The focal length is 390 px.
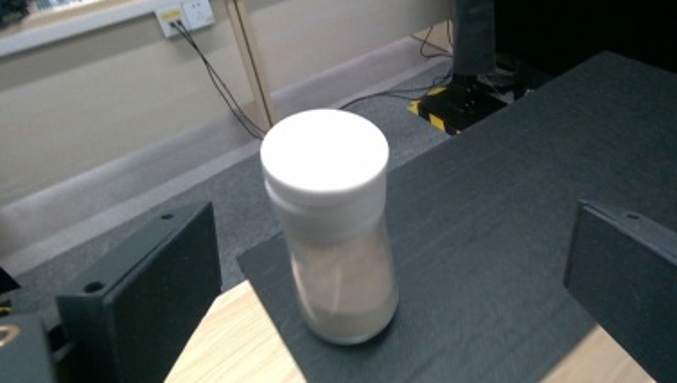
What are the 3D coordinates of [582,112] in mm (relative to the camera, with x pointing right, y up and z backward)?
(265, 86, -411)

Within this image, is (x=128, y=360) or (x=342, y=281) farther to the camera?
(x=342, y=281)

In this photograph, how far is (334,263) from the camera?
210 mm

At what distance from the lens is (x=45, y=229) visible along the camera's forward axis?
5.517 ft

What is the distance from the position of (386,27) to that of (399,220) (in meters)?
1.998

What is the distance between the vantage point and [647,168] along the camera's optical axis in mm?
339

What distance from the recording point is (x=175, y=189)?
5.924ft

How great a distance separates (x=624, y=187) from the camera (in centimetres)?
32.7

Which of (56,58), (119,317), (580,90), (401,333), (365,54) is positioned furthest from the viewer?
(365,54)

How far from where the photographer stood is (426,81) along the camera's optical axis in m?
2.268

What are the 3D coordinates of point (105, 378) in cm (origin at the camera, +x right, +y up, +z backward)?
(-3.7, -3.0, -6.3)

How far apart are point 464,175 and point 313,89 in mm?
1808

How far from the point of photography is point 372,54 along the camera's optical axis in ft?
7.240

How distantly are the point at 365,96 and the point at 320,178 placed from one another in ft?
6.964

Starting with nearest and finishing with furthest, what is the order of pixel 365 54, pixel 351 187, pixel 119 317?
pixel 119 317 < pixel 351 187 < pixel 365 54

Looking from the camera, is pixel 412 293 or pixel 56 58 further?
pixel 56 58

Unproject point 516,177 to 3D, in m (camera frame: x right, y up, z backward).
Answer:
(0.164, 0.013, -0.352)

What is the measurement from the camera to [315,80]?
205.6 centimetres

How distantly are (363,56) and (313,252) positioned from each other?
213.2 cm

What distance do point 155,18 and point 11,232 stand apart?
1094mm

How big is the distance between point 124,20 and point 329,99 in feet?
3.401

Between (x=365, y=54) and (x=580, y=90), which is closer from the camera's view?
(x=580, y=90)

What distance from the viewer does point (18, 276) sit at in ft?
4.994
